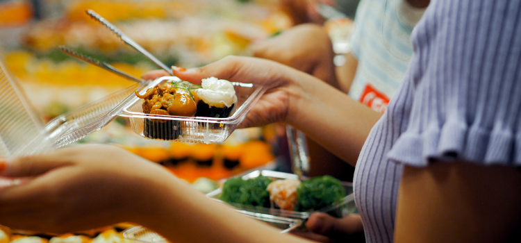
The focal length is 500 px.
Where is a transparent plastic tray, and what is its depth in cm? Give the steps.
Position in the image: (303, 216)
Opposite edges: (208, 194), (355, 205)
Size in the image = √((355 - 208)² + (205 - 194)²) = 147 px
Actual size ≈ 16.4 cm
Distance from the camera = focal length · actual size / size in the image = 500 · 16.4 / 147 = 55.8 cm
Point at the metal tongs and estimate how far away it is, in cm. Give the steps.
Position in the image: (125, 40)
Opposite edges: (61, 46), (172, 72)
Size in the image = √((172 - 61)² + (72 - 46)²) = 114 px
Actual size ≈ 10.6 cm
Distance from the camera = focal length · actual size / size in the image = 500 · 10.6 / 114 = 46.5 cm
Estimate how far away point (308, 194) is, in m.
0.560
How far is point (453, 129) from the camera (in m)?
0.293
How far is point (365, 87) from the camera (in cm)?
67.5
